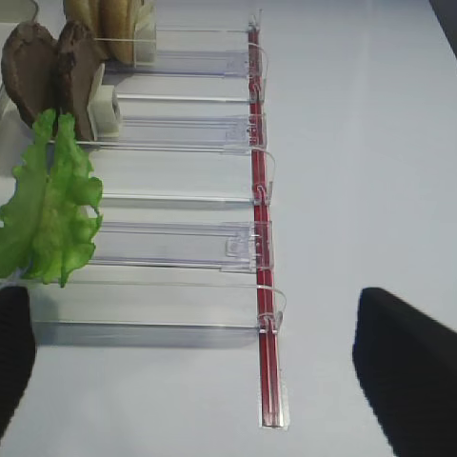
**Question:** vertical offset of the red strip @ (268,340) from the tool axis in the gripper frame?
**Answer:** 11.5 cm down

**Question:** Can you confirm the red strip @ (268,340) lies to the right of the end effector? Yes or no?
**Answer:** yes

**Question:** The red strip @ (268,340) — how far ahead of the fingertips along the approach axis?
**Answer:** 14.0 cm

